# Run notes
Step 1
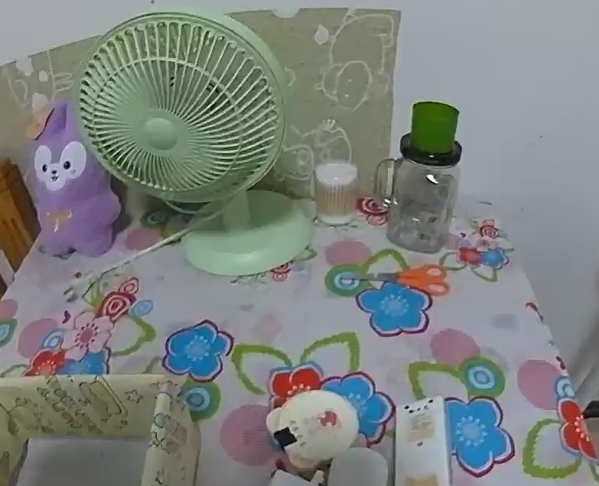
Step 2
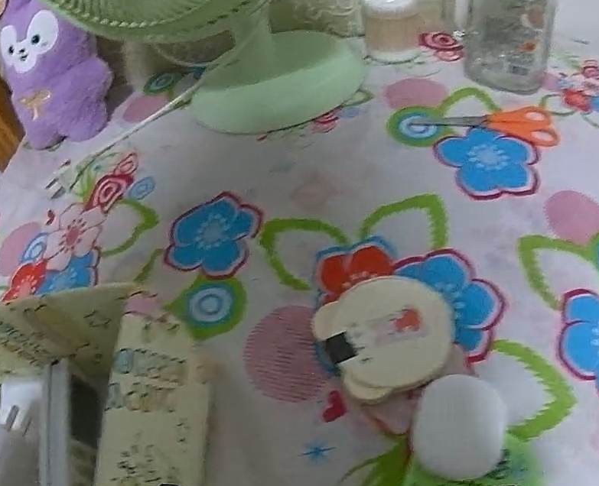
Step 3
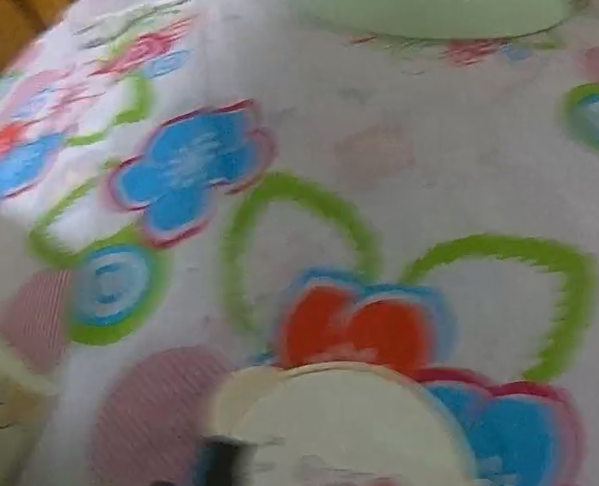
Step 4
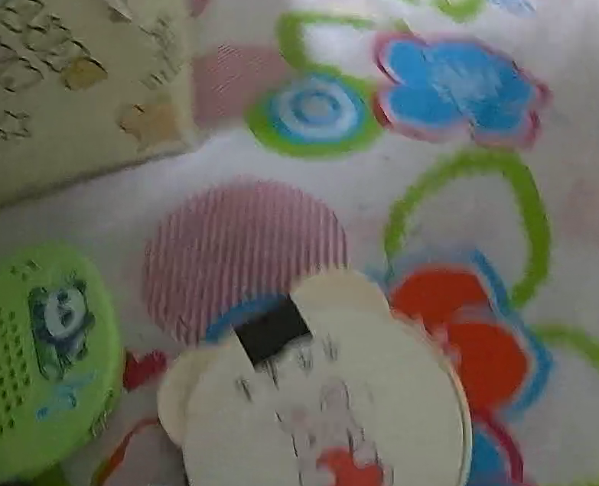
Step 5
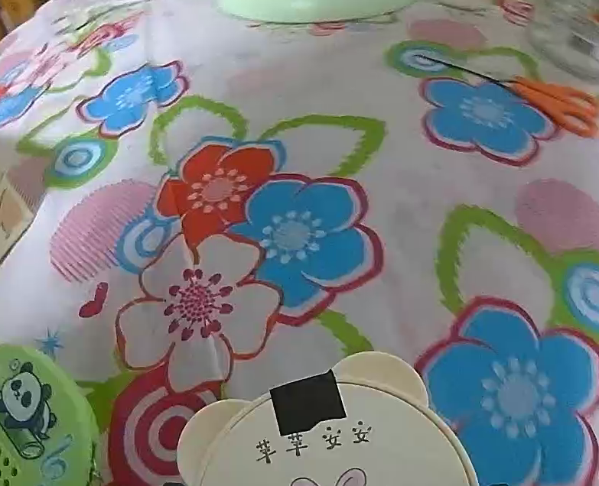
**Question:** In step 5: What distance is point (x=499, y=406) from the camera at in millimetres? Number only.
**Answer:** 150

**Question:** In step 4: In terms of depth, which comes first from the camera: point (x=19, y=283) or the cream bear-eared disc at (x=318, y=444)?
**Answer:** cream bear-eared disc at (x=318, y=444)

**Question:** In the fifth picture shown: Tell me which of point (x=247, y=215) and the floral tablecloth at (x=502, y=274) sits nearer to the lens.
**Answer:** floral tablecloth at (x=502, y=274)

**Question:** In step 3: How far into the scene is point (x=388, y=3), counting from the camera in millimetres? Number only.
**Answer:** 234

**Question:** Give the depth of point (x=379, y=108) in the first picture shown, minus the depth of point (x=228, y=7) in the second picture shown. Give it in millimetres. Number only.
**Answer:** 317

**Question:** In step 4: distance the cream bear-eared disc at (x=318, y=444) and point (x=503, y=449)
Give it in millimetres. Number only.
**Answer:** 51

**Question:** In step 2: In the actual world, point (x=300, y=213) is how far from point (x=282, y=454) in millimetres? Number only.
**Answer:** 175

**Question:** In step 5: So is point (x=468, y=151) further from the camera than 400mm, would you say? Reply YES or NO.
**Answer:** NO

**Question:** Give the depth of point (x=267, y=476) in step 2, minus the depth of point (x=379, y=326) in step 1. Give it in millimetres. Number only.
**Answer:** -258

